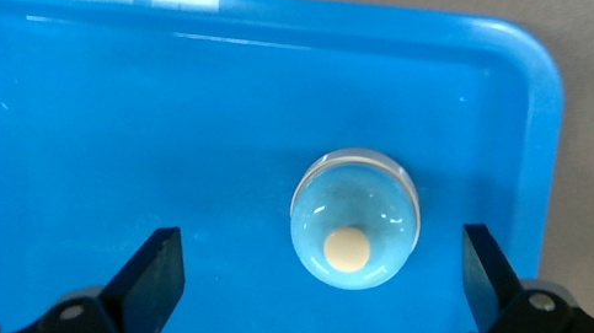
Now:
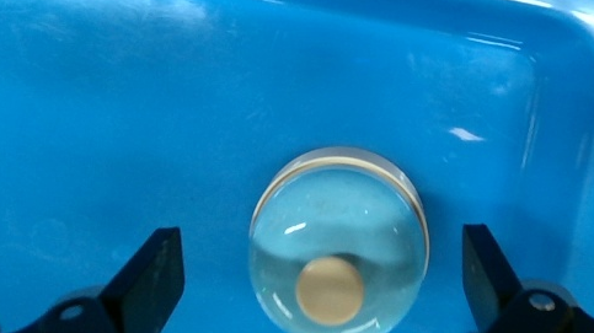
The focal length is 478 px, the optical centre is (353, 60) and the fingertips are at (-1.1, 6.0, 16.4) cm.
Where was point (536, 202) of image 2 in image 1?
[492, 173]
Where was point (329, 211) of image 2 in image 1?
[343, 196]
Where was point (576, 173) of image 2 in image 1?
[515, 155]
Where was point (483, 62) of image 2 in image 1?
[447, 77]
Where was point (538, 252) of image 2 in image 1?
[496, 207]
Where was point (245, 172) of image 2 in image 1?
[284, 170]
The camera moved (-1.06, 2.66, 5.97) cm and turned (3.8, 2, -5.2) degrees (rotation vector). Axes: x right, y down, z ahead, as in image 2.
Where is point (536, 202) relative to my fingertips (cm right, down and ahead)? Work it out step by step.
Same point in image 1: (492, 173)
Lens distortion: small
Without the rotation = (492, 173) rotated by (-3.8, -2, 5.2) degrees = (464, 217)
Disparity in x = 464 - 536 = -72 px
Pixels from centre = 464 - 353 = 111 px
Depth = (focal length · move right - pixels from centre · move ahead) / disparity = (478 · (-1.06) - 111 · 5.97) / (-72) = (-506.68 - 662.67) / (-72) = -1169.35 / (-72) = 16.2 cm
Right of the camera = (x - centre x) · depth / focal length = (536 - 353) · 16.2 / 478 = 6.2 cm
Down from the camera = (y - centre y) · depth / focal length = (202 - 60) · 16.2 / 478 = 4.8 cm
Offset = (right, down, depth) - fingertips = (6.2, 4.8, 16.2) - (-1.1, 6.0, 16.4) = (7.3, -1.2, -0.2) cm
If I closed now, would that point be between the fingertips? no
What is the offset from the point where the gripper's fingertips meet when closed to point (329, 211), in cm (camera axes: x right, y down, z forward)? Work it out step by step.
Same point in image 1: (343, 196)
Lens distortion: small
Without the rotation = (343, 196) rotated by (-3.8, -2, 5.2) degrees = (312, 229)
Disparity in y = 229 - 211 = 18 px
Pixels from centre = 229 - 60 = 169 px
Depth = (focal length · move down - pixels from centre · move ahead) / disparity = (478 · 2.66 - 169 · 5.97) / 18 = (1271.48 - 1008.93) / 18 = 262.55 / 18 = 14.6 cm
Right of the camera = (x - centre x) · depth / focal length = (329 - 353) · 14.6 / 478 = -0.7 cm
Down from the camera = (y - centre y) · depth / focal length = (211 - 60) · 14.6 / 478 = 4.6 cm
Offset = (right, down, depth) - fingertips = (-0.7, 4.6, 14.6) - (-1.1, 6.0, 16.4) = (0.4, -1.4, -1.8) cm
If I closed now, would that point be between the fingertips? maybe
